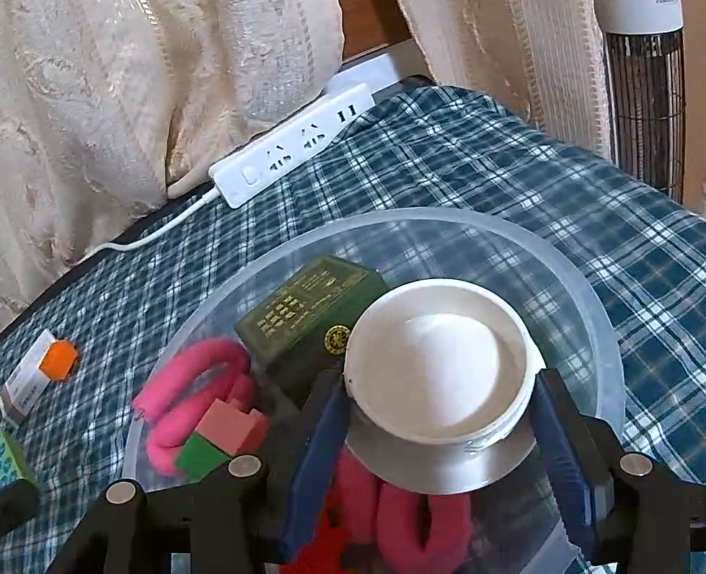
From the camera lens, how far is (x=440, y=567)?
12.1 centimetres

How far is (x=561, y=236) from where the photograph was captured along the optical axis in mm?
218

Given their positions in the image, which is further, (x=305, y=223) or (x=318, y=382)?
(x=305, y=223)

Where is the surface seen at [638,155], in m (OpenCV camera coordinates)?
(0.385, -0.181, 0.498)

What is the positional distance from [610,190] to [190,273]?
330 mm

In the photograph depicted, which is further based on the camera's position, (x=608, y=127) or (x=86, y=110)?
(x=608, y=127)

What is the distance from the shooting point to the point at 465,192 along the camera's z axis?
28.5 cm

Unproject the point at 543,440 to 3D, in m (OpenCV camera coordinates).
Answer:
(0.045, 0.038, 0.097)

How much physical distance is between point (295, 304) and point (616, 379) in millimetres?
143

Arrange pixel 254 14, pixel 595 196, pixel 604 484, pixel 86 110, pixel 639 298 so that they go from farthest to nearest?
pixel 86 110
pixel 254 14
pixel 595 196
pixel 639 298
pixel 604 484

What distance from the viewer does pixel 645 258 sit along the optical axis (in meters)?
0.182

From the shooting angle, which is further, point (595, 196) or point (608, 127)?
point (608, 127)

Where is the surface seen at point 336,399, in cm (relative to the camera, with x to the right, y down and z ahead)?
(-0.5, 2.8, 10.9)

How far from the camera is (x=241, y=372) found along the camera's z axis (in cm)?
23.0

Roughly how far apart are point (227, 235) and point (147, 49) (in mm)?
227

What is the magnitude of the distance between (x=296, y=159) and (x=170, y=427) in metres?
0.310

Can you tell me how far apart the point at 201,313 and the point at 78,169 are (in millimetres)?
317

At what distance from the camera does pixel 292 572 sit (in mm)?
126

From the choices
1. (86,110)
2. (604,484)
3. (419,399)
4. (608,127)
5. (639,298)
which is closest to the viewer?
(604,484)

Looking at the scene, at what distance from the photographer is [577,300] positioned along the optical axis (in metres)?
0.151

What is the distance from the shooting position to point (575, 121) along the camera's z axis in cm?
43.6

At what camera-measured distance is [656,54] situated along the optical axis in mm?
381
